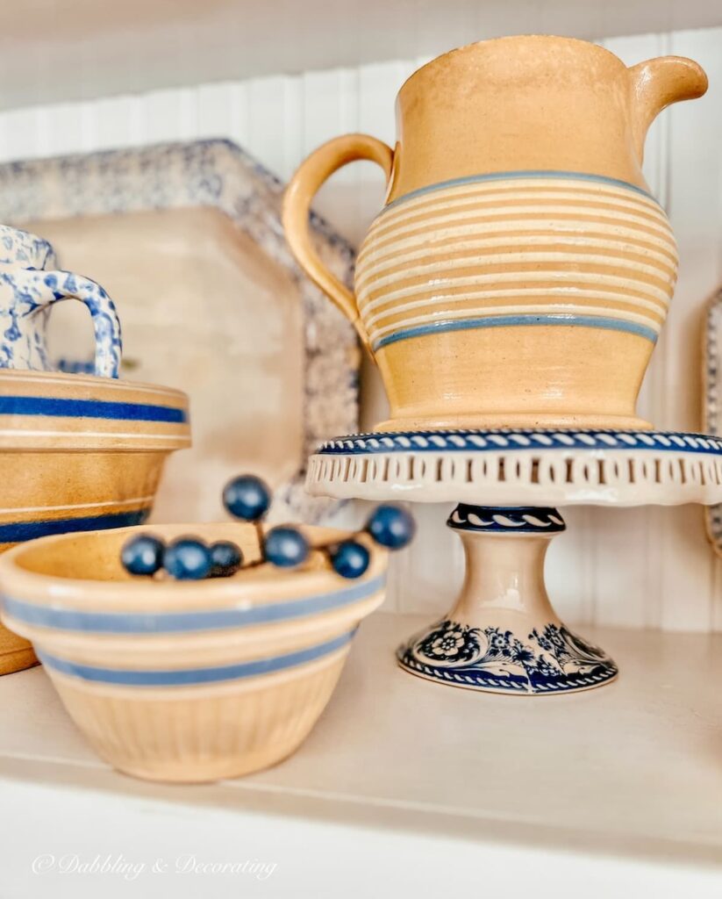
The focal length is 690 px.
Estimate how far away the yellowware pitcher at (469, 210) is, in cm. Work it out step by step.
Endpoints: (285, 237), (674, 239)
Physical size ≈ 19.0 cm
Size in the image = √((674 − 285)² + (239 − 237)²) = 389 px
Distance = focal length × physical size ÷ size in the image = 690 × 19.0 ÷ 389 = 33.7 cm
